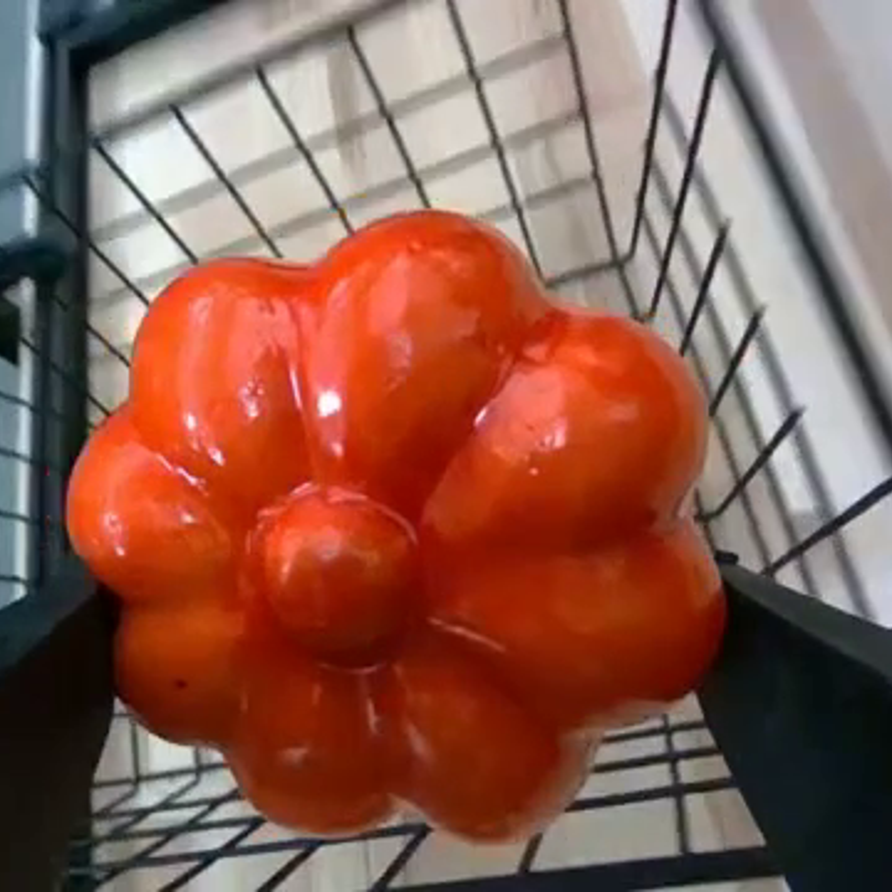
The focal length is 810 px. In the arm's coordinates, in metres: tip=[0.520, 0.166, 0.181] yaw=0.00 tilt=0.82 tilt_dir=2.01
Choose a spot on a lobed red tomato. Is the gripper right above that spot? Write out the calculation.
Lobed red tomato: at (390, 506)
Spot straight below the gripper: (408, 594)
Offset right in the image ≈ 0.008 m, ignoring height (the point only appears left of the landing spot because of the viewpoint)
Offset up in the image ≈ 0.004 m
Image right, in the arm's axes = (cos(yaw), sin(yaw)) = (cos(0.00), sin(0.00)) = (1.000, 0.000)
Image up, in the arm's axes = (-sin(yaw), cos(yaw)) = (0.000, 1.000)
Move = offset right × image right + offset up × image up = 0.008 × (1.000, 0.000) + 0.004 × (0.000, 1.000) = (0.008, 0.004) m
Goal = tip + move = (0.520, 0.166) + (0.008, 0.004) = (0.528, 0.170) m
Length of the move = √(0.008² + 0.004²) = 0.009 m
Lined up (within 0.02 m)? 0.009 < 0.02, so yes
